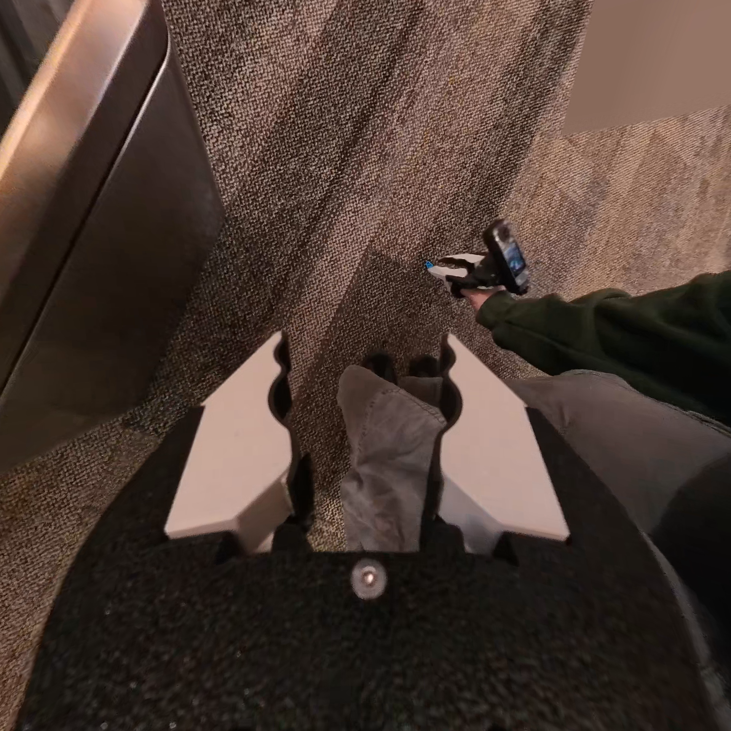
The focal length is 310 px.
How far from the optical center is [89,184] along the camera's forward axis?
0.21 metres

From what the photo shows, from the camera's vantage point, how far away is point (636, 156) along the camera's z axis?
2.753ft

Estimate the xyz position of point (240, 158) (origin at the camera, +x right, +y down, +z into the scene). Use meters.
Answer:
(-0.223, -0.371, 0.549)

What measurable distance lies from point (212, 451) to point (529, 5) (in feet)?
3.72

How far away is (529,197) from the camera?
744 millimetres

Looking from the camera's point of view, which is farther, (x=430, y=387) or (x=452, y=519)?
(x=430, y=387)

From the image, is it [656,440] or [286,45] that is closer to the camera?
[656,440]

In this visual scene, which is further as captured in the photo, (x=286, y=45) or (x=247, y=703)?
(x=286, y=45)

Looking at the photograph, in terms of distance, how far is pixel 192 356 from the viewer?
548mm

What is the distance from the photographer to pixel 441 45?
64.8 cm

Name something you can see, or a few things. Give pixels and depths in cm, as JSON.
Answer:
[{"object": "green sleeve", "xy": [613, 332], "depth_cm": 38.4}, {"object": "metal bin", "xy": [99, 198], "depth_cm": 21.8}]

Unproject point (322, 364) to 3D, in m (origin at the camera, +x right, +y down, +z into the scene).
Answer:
(-0.087, -0.001, 0.621)

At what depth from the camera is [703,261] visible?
954 millimetres

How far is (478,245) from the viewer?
0.71 meters

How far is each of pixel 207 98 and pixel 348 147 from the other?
254 millimetres

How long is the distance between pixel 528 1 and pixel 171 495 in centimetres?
114.9

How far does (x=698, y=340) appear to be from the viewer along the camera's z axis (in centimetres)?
30.8

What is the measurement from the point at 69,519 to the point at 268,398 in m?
0.67
